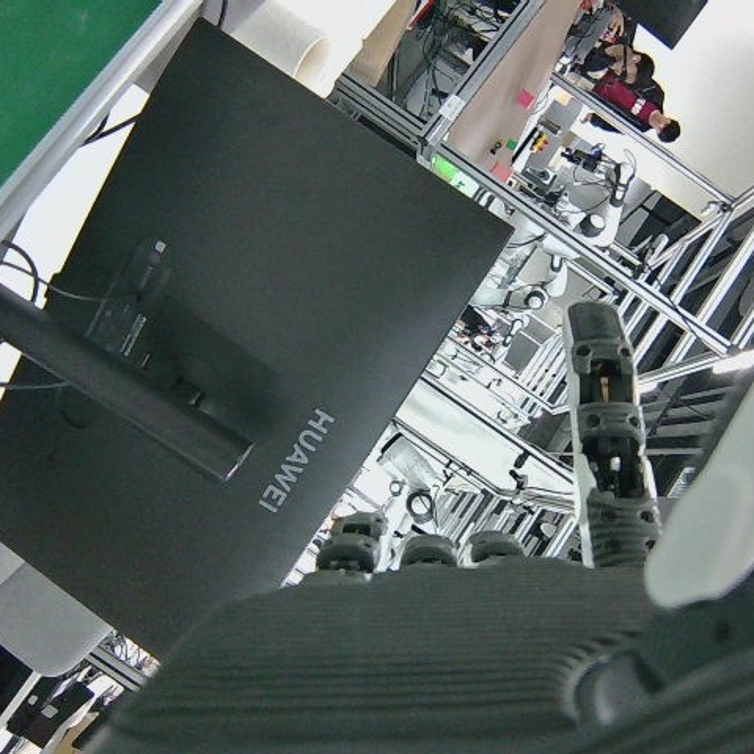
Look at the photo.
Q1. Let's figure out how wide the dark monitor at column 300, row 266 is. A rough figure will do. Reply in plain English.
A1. About 31 cm.

